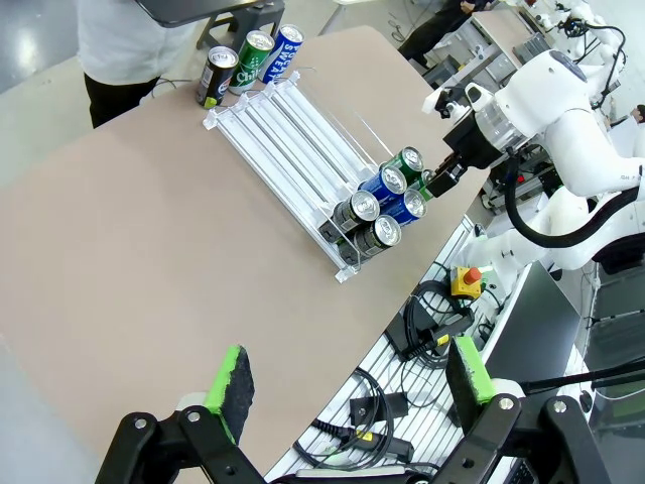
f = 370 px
1. Estimate the distance between the camera and point (507,249). (Unit: cm) Digits only.
91.4
2. What distance separates point (265,249) from point (507,249), in cm? Digits only.
68.0
3. Tell me the distance between point (394,350) and point (388,24). (Unit: cm) Digits only.
303.2
4. What distance is point (388,24) from the camera at, in cm? Digits only.
282.9
5. Could you estimate how far point (213,371) is from the camera, in cm? Digits only.
49.3
6. What distance separates point (368,277) from the camera, in cm? Digits only.
67.5
7. How do point (394,350) and point (63,170) compare, which is closer to the camera?
point (63,170)
8. How far does the camera sit from point (265,249), in cm? Digits only.
59.4
